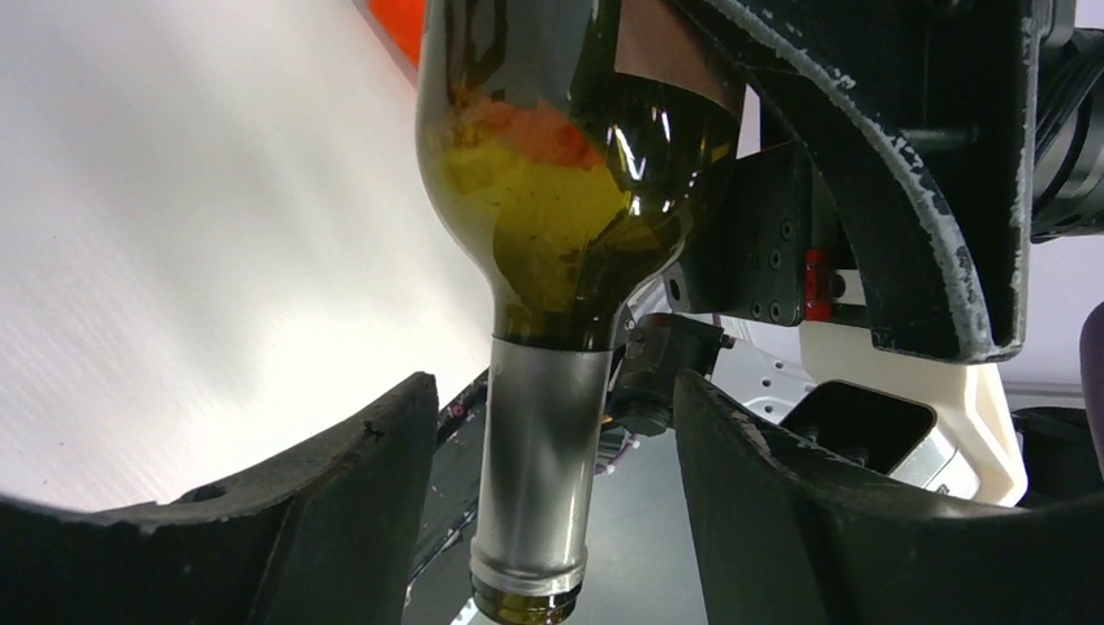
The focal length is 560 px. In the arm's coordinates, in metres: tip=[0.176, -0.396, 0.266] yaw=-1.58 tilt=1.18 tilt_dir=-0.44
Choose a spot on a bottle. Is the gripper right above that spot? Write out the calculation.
Bottle: at (577, 152)
Spot straight below the gripper: (248, 382)
Offset right in the image ~ -0.028 m (as if seen from straight overhead; perspective puts the point's pixel right of the landing spot)
Offset up in the image ~ 0.045 m
Image right, in the arm's axes = (cos(yaw), sin(yaw)) = (cos(-1.58), sin(-1.58)) = (-0.009, -1.000)
Image up, in the arm's axes = (-sin(yaw), cos(yaw)) = (1.000, -0.009)
Move = offset right * image right + offset up * image up = -0.028 * (-0.009, -1.000) + 0.045 * (1.000, -0.009) = (0.045, 0.028) m
Target = tip + move = (0.176, -0.396) + (0.045, 0.028) = (0.221, -0.368) m
Length of the move = sqrt(0.045**2 + 0.028**2) = 0.053 m
Lined up (within 0.02 m)? 0.053 >= 0.02, so no
